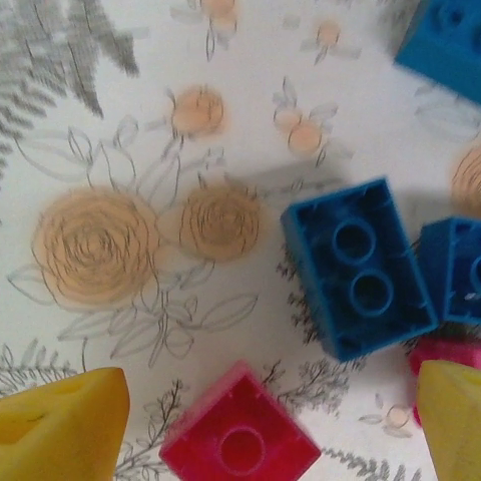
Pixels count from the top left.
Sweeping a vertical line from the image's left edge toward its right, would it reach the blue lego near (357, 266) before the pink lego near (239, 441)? no
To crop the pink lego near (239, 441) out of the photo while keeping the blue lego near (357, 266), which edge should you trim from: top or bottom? bottom
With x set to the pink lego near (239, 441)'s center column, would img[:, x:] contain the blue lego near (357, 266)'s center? yes
